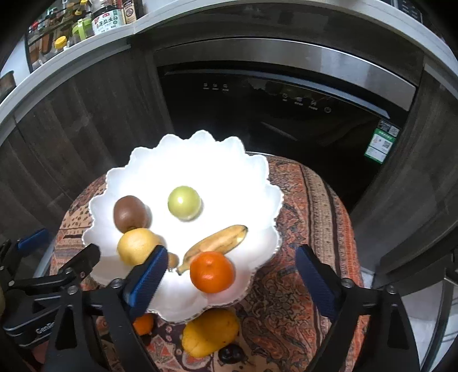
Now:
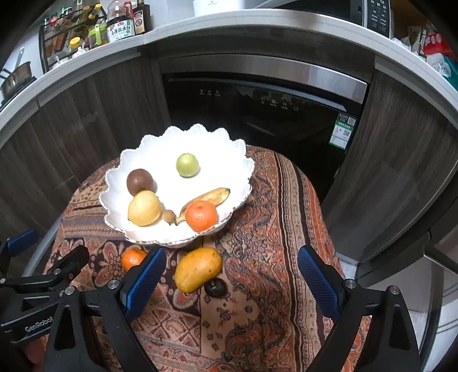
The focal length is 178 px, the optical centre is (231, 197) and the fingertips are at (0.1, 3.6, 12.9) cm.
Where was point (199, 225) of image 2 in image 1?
[208, 290]
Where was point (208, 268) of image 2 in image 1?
[222, 337]
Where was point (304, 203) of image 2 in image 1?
[339, 238]
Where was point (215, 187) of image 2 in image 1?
[228, 224]
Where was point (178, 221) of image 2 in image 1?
[181, 270]
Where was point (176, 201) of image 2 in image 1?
[177, 242]
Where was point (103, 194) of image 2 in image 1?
[86, 232]
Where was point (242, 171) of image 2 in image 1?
[264, 203]
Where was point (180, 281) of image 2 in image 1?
[189, 348]
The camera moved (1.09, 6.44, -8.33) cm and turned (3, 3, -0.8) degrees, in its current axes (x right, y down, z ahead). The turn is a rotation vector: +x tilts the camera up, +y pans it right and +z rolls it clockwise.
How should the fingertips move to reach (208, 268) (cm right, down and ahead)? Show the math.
In image 1: (222, 337)
Lens distortion: too large to triangulate
Estimated depth ≈ 21.7 cm
Right of the camera ≈ -2.9 cm
Down from the camera ≈ 9.3 cm
From the fingertips = (right, down, depth) − fingertips = (-2.9, 9.3, 21.7) − (0.1, 3.6, 12.9) = (-3.0, 5.7, 8.8) cm
Between the fingers? no
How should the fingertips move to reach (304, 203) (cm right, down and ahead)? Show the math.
In image 1: (339, 238)
Lens distortion: too large to triangulate
Estimated depth ≈ 31.2 cm
Right of the camera ≈ 13.8 cm
Down from the camera ≈ 1.2 cm
From the fingertips = (right, down, depth) − fingertips = (13.8, 1.2, 31.2) − (0.1, 3.6, 12.9) = (13.7, -2.4, 18.3) cm
Between the fingers? no
